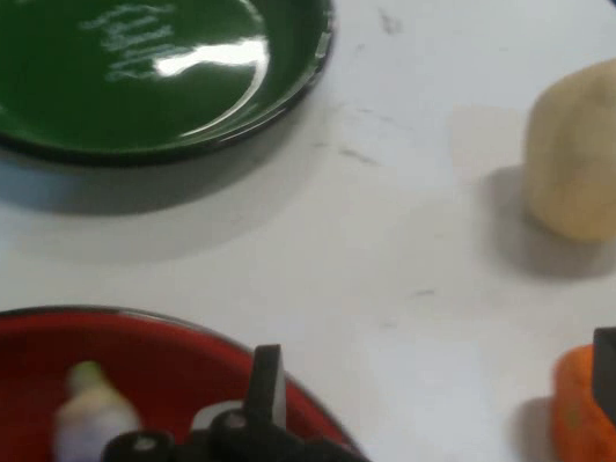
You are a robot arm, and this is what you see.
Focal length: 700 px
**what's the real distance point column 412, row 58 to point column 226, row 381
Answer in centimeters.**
23.7 centimeters

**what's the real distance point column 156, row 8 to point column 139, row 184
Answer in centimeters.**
12.2 centimeters

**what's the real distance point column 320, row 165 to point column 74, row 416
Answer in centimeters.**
17.3 centimeters

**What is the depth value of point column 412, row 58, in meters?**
That's 0.411 meters.

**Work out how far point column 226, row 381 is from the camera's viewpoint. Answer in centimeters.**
Close to 25.9 centimeters.

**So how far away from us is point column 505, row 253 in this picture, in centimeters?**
I'd say 33.9 centimeters.

